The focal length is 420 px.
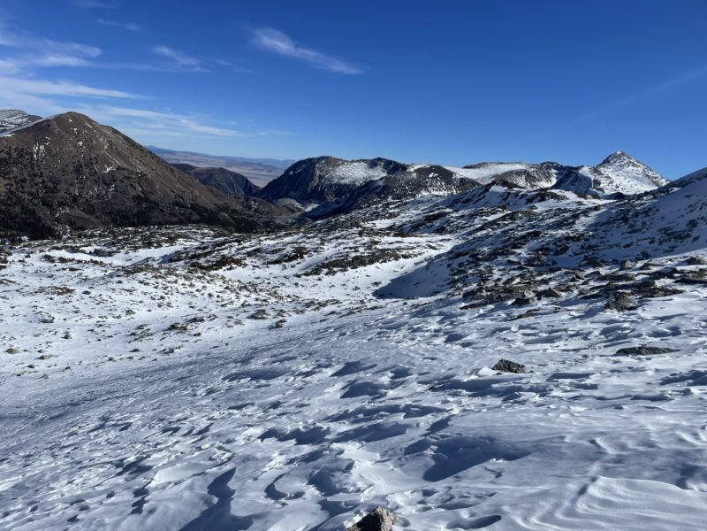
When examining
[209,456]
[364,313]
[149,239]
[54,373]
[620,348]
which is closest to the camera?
[209,456]

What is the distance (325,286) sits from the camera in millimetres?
38594

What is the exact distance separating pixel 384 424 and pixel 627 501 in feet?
13.8

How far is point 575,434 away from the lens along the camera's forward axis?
5656 mm

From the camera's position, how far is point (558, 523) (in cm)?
391

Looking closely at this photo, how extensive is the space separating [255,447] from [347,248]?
140 ft

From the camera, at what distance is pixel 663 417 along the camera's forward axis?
19.1 feet

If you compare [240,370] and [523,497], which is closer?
[523,497]

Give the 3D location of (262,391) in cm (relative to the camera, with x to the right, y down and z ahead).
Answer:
(-258, 355, 1171)

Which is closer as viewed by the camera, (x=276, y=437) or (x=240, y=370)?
(x=276, y=437)

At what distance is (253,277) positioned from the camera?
1658 inches

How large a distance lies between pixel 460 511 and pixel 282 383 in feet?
27.6

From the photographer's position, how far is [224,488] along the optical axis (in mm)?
6145

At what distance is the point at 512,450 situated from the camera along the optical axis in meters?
5.67

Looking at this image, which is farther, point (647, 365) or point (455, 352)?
point (455, 352)

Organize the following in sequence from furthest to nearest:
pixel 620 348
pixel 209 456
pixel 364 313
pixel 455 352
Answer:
1. pixel 364 313
2. pixel 455 352
3. pixel 620 348
4. pixel 209 456

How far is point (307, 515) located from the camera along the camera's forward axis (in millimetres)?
4992

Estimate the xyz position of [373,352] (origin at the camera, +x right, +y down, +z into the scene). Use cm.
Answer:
(65, 284, 1355)

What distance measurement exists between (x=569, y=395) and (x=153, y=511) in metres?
7.02

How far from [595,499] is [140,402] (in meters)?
12.7

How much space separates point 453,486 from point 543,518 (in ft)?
4.02

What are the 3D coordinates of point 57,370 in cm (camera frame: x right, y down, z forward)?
(-1320, 466, 1848)

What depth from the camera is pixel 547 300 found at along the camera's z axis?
16.0 metres
